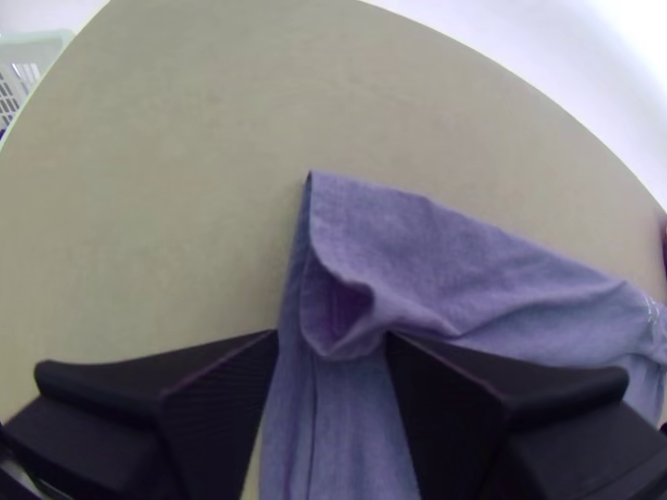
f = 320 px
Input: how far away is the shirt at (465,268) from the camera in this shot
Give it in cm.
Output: 19.5 centimeters
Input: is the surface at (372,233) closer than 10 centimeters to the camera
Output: no
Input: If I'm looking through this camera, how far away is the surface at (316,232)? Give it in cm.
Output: 18.5 centimeters
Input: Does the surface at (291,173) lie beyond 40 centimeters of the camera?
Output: no
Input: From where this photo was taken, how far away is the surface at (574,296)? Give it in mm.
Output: 215 millimeters
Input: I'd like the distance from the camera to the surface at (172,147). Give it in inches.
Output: 7.1 inches
